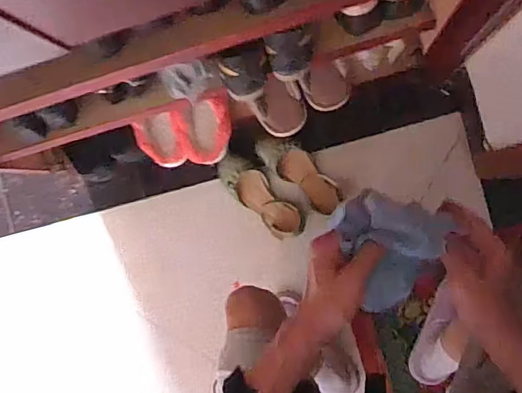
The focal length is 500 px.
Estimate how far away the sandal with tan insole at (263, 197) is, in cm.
113.0
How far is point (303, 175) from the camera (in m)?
1.106
